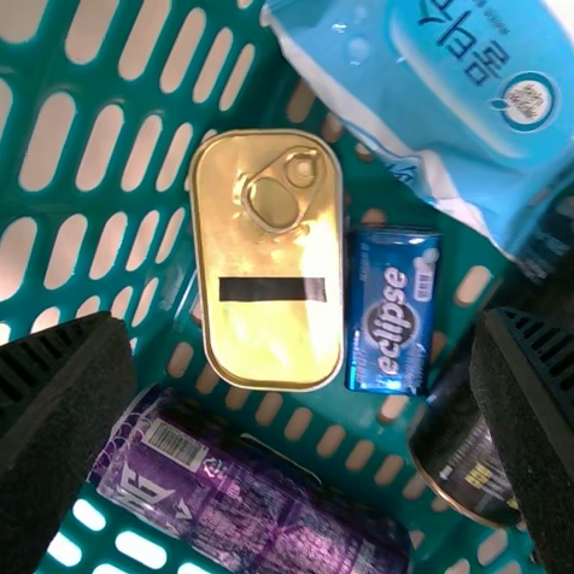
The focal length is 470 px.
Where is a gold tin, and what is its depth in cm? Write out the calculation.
Pixel: (267, 193)
Edge pixels: (265, 130), (268, 388)
Size in pixels = √((268 − 265)² + (388 − 130)²) = 258 px
Physical size ≈ 10.0 cm
Depth = focal length × physical size / size in pixels = 470 × 10.0 / 258 = 18.2 cm
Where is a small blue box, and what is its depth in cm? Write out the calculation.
Pixel: (392, 262)
Edge pixels: (387, 393), (396, 228)
Size in pixels = √((396 − 387)² + (393 − 228)²) = 165 px
Physical size ≈ 7.6 cm
Depth = focal length × physical size / size in pixels = 470 × 7.6 / 165 = 21.6 cm
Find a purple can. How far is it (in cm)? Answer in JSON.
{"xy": [208, 485], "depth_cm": 20.6}
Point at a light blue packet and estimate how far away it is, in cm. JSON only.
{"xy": [497, 101], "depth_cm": 16.1}
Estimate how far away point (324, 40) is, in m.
0.16
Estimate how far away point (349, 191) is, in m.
0.22
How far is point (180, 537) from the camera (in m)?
0.21
